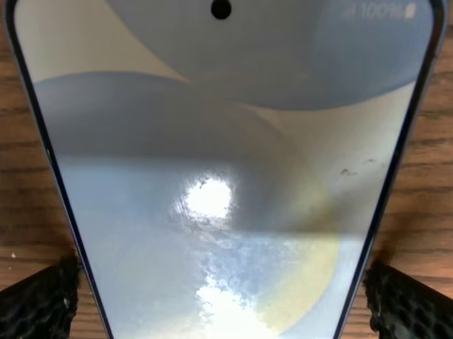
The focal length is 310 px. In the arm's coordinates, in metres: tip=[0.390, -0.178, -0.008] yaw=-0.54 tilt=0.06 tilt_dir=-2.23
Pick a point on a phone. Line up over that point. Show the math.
Phone: at (226, 107)
Spot straight below the gripper: (222, 278)
Gap right in the image: about 0.001 m
Gap up in the image: about 0.057 m
Image right, in the arm's axes = (cos(yaw), sin(yaw)) = (cos(-0.54), sin(-0.54)) = (0.858, -0.514)
Image up, in the arm's axes = (-sin(yaw), cos(yaw)) = (0.514, 0.858)
Move = gap right * image right + gap up * image up = 0.001 * (0.858, -0.514) + 0.057 * (0.514, 0.858) = (0.030, 0.048) m
Target = tip + move = (0.390, -0.178) + (0.030, 0.048) = (0.420, -0.130) m
Length of the move = sqrt(0.030^2 + 0.048^2) = 0.057 m
Lined up before moving (within 0.02 m)? 0.057 >= 0.02, so no
